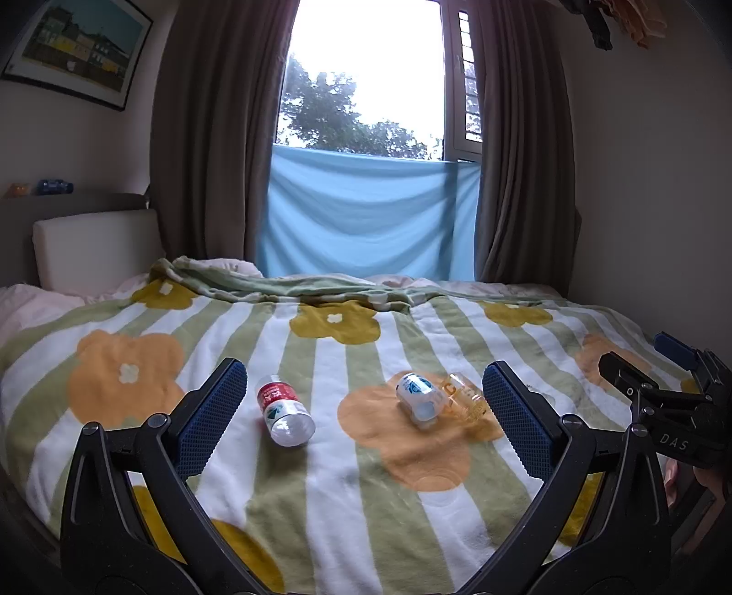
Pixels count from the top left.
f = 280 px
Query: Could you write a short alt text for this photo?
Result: Gripper jaws above a flower-patterned bedspread scattered with plastic bottles in a bedroom.
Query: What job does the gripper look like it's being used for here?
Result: Picking up plastic bottles
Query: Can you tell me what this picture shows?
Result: A black gripper with blue pads reaches over a bed with a striped, flowery cover where a few plastic bottles lie, in front of a curtained window.
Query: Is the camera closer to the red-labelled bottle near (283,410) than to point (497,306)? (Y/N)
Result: Y
